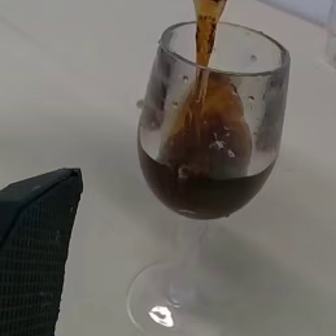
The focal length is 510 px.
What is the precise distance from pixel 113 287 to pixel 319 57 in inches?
16.34

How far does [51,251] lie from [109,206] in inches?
11.17

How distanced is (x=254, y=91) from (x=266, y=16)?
52.7cm

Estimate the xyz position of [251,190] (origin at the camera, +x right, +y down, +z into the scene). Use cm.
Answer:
(3.8, 1.0, 23.4)

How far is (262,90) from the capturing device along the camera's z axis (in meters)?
0.206

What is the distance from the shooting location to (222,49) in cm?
23.1

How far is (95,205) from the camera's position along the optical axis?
1.213ft

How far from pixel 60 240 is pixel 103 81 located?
0.429 meters

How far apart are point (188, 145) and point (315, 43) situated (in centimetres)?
47.8

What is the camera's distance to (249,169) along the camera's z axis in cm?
22.5

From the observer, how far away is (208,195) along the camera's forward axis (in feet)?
0.751

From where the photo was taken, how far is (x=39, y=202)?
8.2cm

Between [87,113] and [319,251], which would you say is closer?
[319,251]

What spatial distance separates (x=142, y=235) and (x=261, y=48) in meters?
0.171

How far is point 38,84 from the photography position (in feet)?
1.617

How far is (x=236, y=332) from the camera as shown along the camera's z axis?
0.299 metres

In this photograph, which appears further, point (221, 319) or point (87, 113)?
point (87, 113)

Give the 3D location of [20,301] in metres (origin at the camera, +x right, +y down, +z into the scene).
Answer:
(-0.021, 0.019, 0.074)

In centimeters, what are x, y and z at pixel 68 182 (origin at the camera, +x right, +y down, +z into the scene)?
(-1.8, 0.2, 9.5)

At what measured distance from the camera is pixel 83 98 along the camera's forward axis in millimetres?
480
